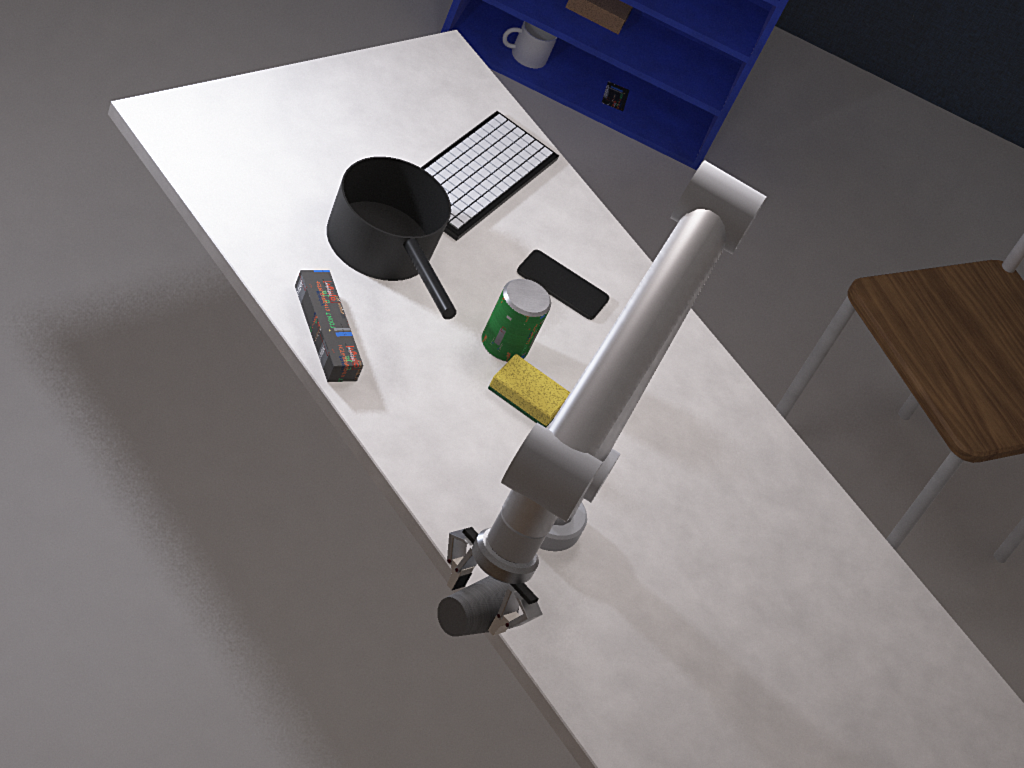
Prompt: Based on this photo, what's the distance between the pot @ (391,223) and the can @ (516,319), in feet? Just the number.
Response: 1

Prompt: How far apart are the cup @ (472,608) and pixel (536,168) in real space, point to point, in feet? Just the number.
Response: 4

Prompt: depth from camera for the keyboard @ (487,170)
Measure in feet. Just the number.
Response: 11

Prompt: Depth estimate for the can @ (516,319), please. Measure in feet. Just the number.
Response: 10

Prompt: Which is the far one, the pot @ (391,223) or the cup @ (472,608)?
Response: pot

